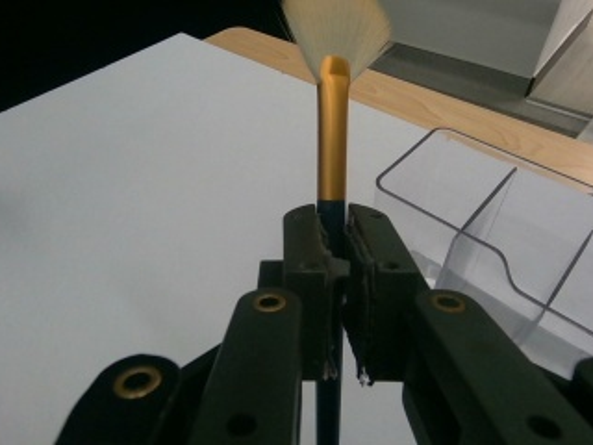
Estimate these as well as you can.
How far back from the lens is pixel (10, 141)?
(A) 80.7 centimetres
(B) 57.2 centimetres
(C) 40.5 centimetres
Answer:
C
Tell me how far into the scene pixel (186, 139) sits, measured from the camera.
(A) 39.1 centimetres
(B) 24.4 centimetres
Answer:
A
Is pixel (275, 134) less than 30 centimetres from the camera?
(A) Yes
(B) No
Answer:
B
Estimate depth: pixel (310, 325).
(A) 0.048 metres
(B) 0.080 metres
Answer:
B
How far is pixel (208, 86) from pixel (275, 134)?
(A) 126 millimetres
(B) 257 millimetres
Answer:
A
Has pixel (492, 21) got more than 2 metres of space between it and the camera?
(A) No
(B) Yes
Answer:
A
